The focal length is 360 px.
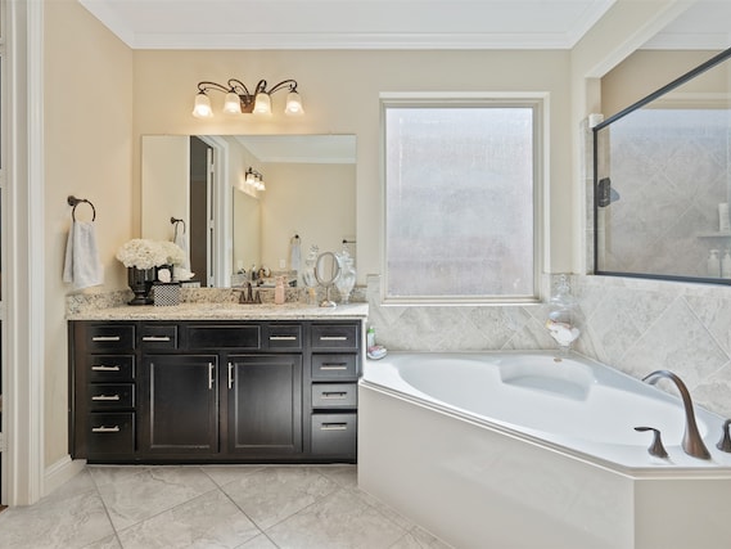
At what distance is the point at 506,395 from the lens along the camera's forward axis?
7.12 feet

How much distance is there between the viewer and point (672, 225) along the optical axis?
1.85 metres

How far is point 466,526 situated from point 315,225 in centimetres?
192

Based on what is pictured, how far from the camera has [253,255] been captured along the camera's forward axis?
260cm

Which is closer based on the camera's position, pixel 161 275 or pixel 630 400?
pixel 630 400

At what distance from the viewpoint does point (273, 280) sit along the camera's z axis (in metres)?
2.61

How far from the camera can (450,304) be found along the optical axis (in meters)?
2.52

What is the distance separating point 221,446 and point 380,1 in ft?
9.05

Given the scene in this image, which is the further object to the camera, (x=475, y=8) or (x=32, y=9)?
(x=475, y=8)

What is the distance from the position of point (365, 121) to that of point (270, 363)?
5.63ft

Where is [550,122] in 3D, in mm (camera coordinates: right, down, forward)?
(1282, -1047, 2460)

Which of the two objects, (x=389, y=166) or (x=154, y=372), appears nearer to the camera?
(x=154, y=372)

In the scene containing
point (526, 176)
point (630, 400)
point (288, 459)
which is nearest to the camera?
point (630, 400)

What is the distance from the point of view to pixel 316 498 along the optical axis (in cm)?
185

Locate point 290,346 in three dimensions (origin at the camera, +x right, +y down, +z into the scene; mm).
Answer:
(-419, 408, 2078)

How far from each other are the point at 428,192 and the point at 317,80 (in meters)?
1.09

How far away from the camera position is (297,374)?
2.07 meters

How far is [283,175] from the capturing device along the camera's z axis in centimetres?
259

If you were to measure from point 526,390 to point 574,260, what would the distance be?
3.16 feet

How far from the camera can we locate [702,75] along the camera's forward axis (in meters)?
1.64

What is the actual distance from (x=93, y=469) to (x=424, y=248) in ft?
7.97

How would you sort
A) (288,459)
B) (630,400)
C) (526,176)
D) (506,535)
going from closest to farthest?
(506,535) < (630,400) < (288,459) < (526,176)

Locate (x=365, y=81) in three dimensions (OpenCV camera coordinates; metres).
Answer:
(0.00, -1.34, 2.52)
